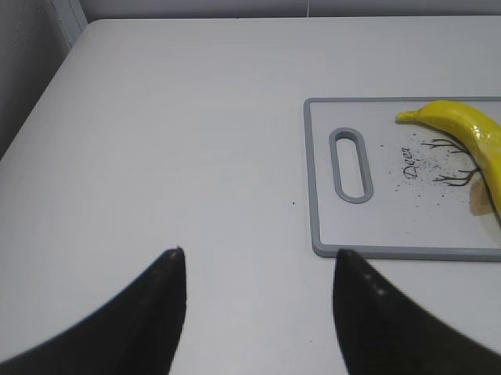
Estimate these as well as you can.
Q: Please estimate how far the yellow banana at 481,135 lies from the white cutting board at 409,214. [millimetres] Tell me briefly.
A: My estimate is 122mm.
